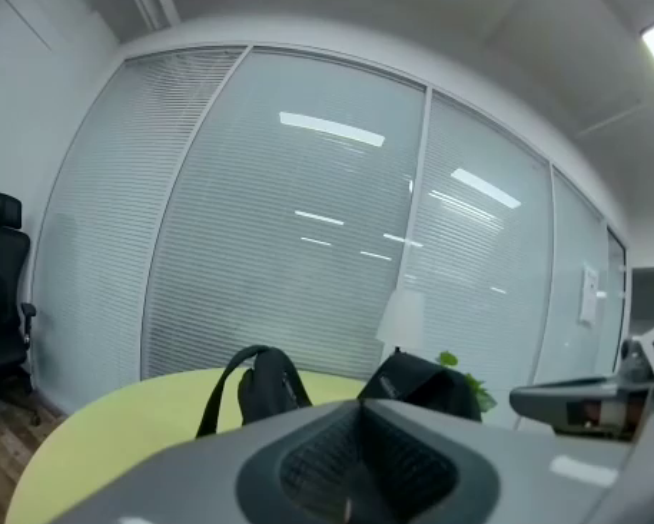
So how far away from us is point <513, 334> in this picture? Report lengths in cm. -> Roughly 93.0 cm
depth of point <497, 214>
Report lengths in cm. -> Roughly 101.9 cm
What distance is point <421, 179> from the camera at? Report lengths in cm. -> Roughly 98.5 cm
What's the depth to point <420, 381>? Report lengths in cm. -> Roughly 20.9 cm
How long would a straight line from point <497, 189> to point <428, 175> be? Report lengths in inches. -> Roughly 19.3 in
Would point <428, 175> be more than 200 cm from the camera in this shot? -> No
